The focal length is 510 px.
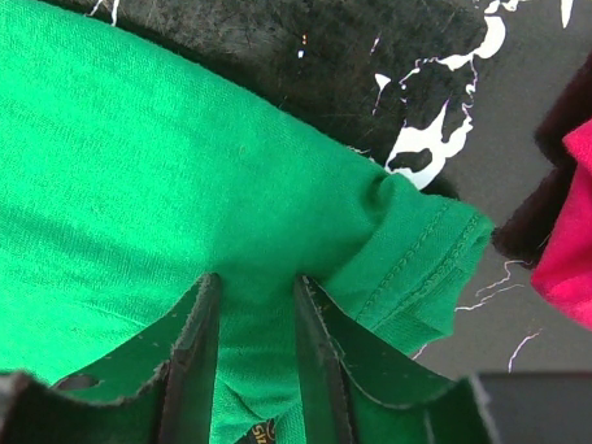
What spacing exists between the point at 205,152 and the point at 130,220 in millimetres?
30

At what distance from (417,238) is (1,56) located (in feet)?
0.39

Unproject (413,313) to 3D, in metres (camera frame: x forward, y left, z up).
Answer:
(0.148, -0.033, -0.026)

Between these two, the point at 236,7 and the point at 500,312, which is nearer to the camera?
the point at 236,7

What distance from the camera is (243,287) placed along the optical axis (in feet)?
0.49

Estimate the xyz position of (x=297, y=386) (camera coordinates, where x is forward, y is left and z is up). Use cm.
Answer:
(15.7, 0.0, -5.1)

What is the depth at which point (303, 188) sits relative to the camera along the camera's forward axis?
0.14 metres

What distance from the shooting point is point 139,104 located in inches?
5.13

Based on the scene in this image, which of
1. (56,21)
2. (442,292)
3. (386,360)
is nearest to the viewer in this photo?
(386,360)

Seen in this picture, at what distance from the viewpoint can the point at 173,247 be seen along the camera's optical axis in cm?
14.5

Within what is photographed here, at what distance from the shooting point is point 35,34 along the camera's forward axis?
12.4cm

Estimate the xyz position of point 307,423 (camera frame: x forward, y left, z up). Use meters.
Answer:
(0.116, -0.002, -0.046)

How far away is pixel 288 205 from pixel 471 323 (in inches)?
2.68

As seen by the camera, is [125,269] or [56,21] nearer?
[56,21]

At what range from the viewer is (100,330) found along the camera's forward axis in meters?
0.15

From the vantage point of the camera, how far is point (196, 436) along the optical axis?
0.10 m

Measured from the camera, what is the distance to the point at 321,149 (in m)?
0.13

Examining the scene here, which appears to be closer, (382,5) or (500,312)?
(382,5)

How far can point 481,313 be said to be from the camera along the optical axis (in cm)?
15.6

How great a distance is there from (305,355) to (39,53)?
0.329 ft

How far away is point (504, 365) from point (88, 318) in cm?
12.9

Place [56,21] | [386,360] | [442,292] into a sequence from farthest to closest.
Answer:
[442,292], [56,21], [386,360]

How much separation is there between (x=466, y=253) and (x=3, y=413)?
0.13 meters
